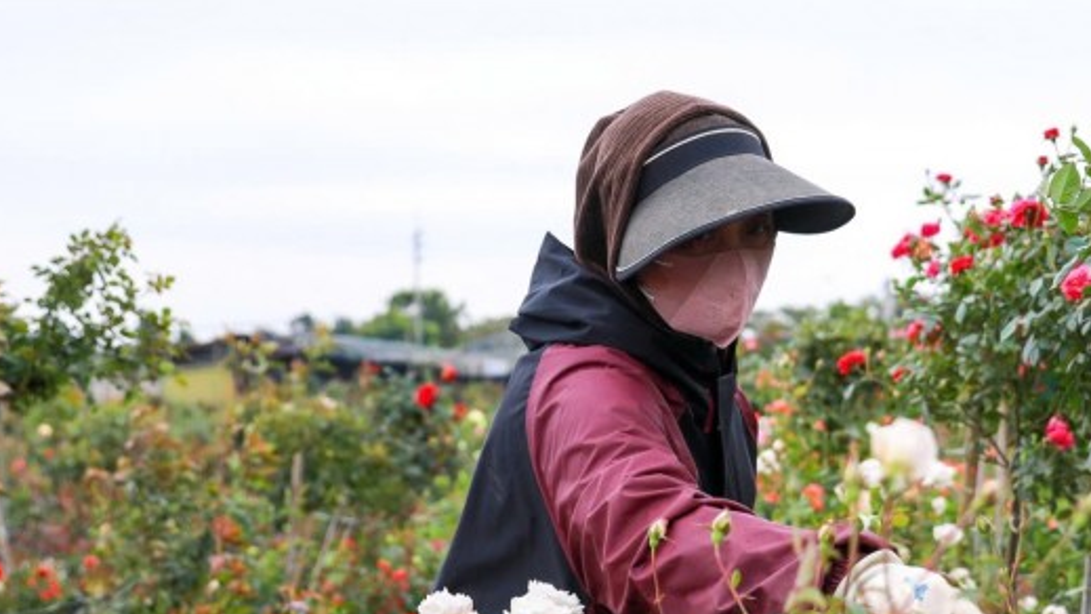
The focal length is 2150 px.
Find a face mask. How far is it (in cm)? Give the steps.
Pixel: (707, 293)
Endpoints: (646, 299), (762, 282)
Span in pixels = sqrt((762 - 646)^2 + (299 - 282)^2) = 117 px
Actual span ≈ 12.6 cm
Distance from the camera = focal length * actual span / span in pixels = 2150 * 12.6 / 117 = 231.5 cm
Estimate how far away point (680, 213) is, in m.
2.23
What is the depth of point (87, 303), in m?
4.07
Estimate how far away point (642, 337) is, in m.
2.29
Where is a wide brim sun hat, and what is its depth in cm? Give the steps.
Pixel: (717, 190)
Endpoints: (631, 209), (848, 202)
Span in pixels = sqrt((848 - 631)^2 + (209 - 202)^2) = 217 px
Actual span ≈ 22.9 cm
Distance from the camera = focal length * actual span / span in pixels = 2150 * 22.9 / 217 = 226.9 cm
